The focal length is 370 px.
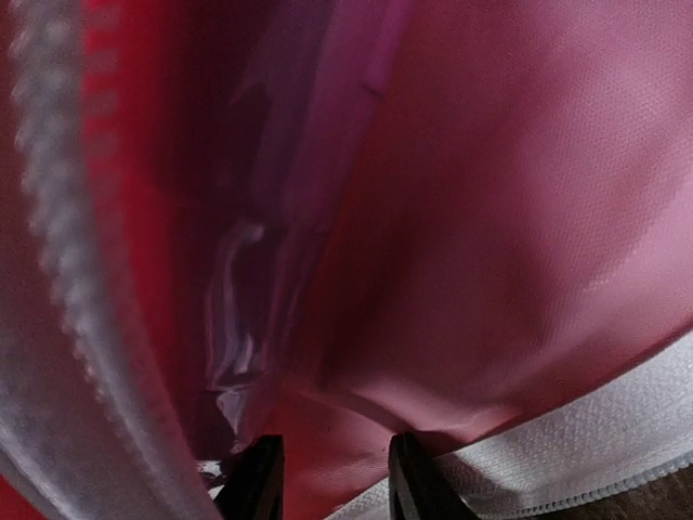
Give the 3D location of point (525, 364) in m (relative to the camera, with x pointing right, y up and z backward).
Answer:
(0.035, -0.019, -0.061)

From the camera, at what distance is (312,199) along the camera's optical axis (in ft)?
0.242

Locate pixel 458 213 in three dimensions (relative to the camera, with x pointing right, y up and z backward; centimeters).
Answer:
(2.1, 0.8, -6.2)

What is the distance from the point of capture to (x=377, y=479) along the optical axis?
94mm

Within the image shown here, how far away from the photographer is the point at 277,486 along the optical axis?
8.4 cm

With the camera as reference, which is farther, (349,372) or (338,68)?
(349,372)

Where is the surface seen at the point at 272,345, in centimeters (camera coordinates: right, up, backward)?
(-1.5, -2.0, -8.5)

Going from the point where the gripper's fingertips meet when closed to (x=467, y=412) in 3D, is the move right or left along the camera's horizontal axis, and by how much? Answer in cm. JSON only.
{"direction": "right", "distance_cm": 2.7}

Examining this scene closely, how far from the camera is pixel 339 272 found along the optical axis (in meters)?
0.081

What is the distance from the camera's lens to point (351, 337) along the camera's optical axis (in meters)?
0.082

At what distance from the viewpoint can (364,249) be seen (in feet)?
0.249

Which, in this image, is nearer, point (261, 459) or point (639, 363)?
point (639, 363)

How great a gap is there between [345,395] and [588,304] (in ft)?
0.195

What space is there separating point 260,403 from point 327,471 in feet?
0.108

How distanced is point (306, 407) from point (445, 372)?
41mm

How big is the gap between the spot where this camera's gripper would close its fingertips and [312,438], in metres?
0.008

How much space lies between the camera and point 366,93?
62 mm

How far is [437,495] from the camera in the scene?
0.062m

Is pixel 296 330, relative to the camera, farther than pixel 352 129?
Yes

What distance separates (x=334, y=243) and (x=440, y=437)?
2.01 inches

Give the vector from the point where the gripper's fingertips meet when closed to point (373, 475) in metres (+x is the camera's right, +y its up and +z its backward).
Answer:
(0.010, -0.009, -0.001)

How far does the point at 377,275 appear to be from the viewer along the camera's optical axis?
0.076 meters

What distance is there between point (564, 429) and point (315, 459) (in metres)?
0.069

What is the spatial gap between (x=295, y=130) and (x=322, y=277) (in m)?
0.033
